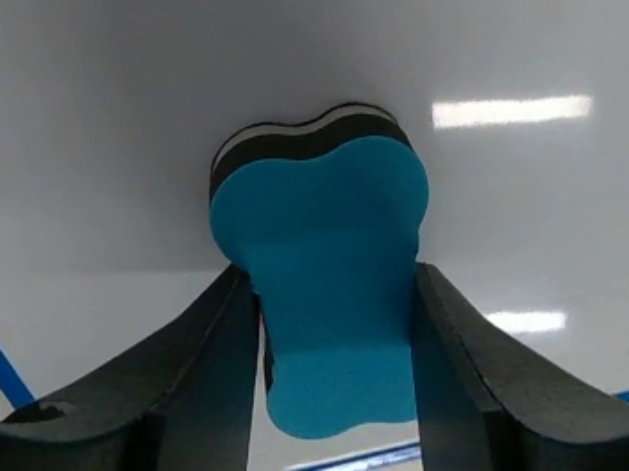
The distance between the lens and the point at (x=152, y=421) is 7 cm.
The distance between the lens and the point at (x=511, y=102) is 15 cm.
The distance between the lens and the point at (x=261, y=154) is 13 cm.
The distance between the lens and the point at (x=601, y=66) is 14 cm.
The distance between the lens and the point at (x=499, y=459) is 6 cm.
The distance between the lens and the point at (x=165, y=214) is 16 cm.
